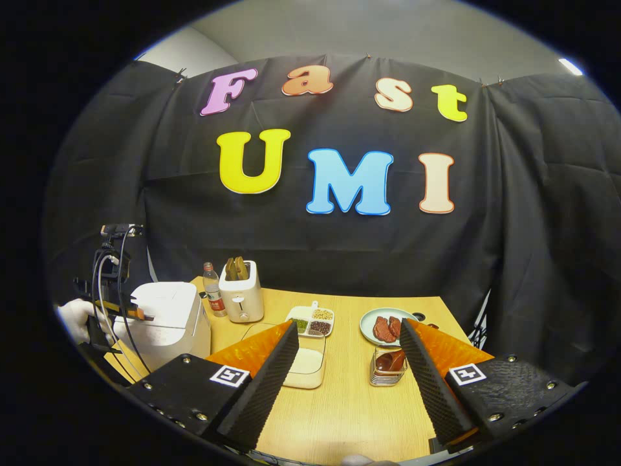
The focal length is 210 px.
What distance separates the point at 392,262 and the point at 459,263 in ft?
1.10

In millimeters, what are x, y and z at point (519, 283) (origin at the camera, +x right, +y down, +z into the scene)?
(845, 238, 507)

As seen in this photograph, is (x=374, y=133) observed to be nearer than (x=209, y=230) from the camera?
Yes

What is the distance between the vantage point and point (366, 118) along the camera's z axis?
73.3cm

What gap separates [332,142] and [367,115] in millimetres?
207

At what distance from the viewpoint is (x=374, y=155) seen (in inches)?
30.09

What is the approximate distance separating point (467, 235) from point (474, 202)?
177 millimetres

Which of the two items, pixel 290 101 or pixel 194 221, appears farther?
pixel 194 221

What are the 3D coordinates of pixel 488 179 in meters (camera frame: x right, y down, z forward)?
(0.802, -0.296, 0.678)

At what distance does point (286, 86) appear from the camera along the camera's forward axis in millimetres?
727

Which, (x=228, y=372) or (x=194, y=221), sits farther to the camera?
(x=194, y=221)

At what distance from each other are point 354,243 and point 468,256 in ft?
1.78

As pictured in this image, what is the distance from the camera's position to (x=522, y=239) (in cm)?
52.6

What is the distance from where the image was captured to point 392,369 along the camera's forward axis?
326 mm

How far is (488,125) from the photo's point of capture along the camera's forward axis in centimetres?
61.1

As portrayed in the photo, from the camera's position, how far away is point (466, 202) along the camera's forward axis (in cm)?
73.0

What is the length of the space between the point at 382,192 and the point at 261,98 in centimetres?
73.7

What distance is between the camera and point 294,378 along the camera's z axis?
1.174 ft

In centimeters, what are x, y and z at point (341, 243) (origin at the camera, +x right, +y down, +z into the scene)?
(12.9, 5.0, 85.9)

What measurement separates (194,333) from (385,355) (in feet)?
1.50

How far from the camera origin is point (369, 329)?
57.3 cm
